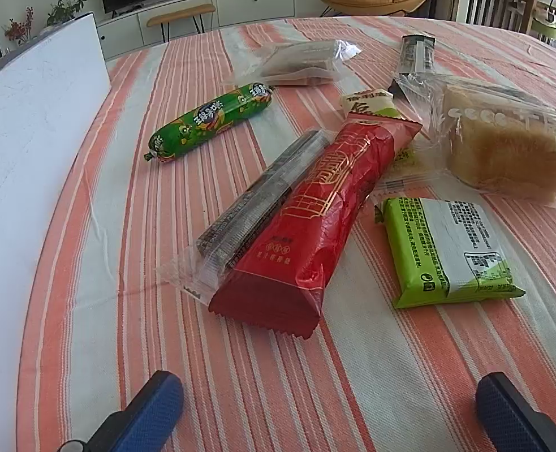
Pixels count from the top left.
1. Along the viewing direction, how far away is the spot at pixel x=474, y=155?
about 14.9 centimetres
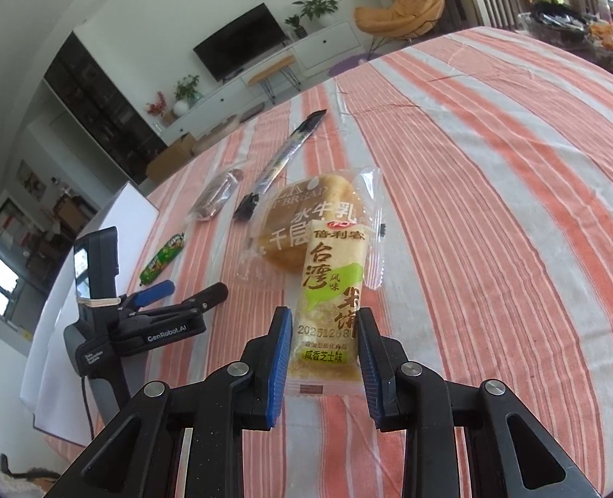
2. Along the viewing direction, how far away is the spot at pixel x=178, y=394?
about 7.2 centimetres
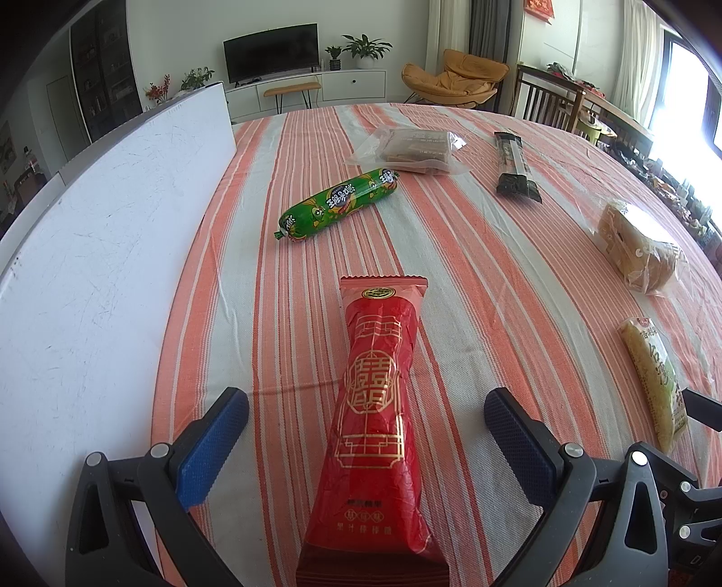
3. Along the viewing direction, how far away is the spot at pixel x=495, y=168?
about 24.9 centimetres
